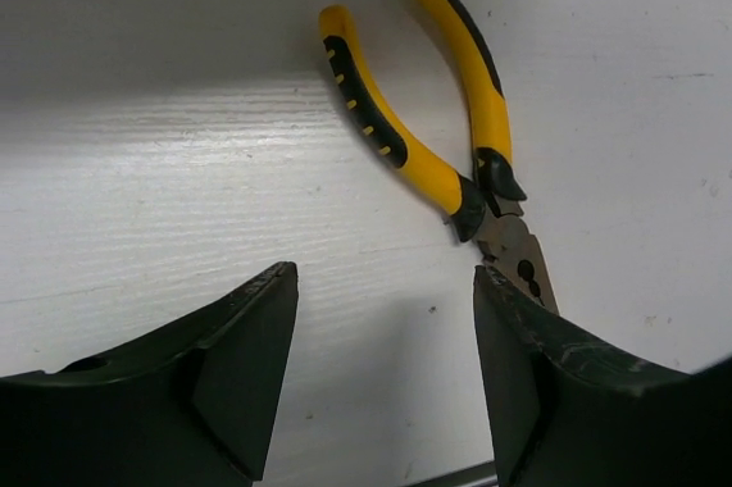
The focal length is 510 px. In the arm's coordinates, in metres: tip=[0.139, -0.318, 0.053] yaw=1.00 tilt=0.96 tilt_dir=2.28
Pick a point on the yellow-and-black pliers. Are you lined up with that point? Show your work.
Yellow-and-black pliers: pixel (482, 208)
Spot straight below the gripper: (346, 266)
Gap right in the picture ≈ 0.048 m
Gap up in the picture ≈ 0.021 m
Picture right, in the arm's axes = (cos(yaw), sin(yaw)) = (cos(1.00), sin(1.00)) = (0.540, 0.841)
Picture up, in the arm's axes = (-sin(yaw), cos(yaw)) = (-0.841, 0.540)
Move = gap right × picture right + gap up × picture up = 0.048 × (0.540, 0.841) + 0.021 × (-0.841, 0.540) = (0.008, 0.052) m
Target = tip + move = (0.139, -0.318) + (0.008, 0.052) = (0.147, -0.266) m
Length of the move = √(0.008² + 0.052²) = 0.053 m
Lined up (within 0.02 m)? 0.053 ≥ 0.02, so no
